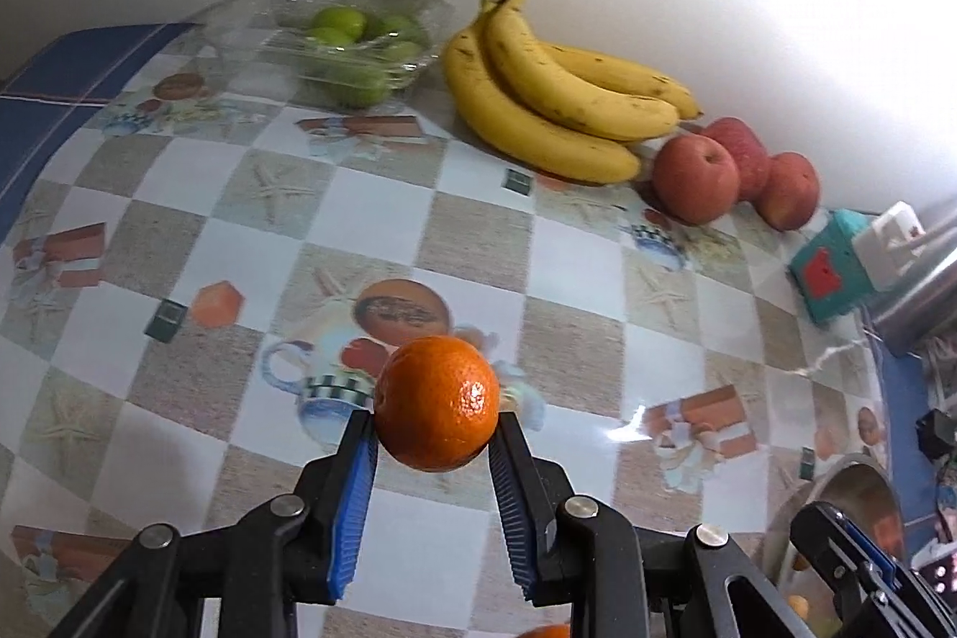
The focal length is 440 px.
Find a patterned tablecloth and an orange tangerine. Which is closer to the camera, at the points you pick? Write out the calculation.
Patterned tablecloth: at (349, 203), depth ≈ 26.8 cm
Orange tangerine: at (437, 402), depth ≈ 10.1 cm
Compare the depths: 10.1 < 26.8
Answer: orange tangerine
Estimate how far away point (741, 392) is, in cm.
24.6
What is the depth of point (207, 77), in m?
0.321
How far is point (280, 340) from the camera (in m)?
0.224
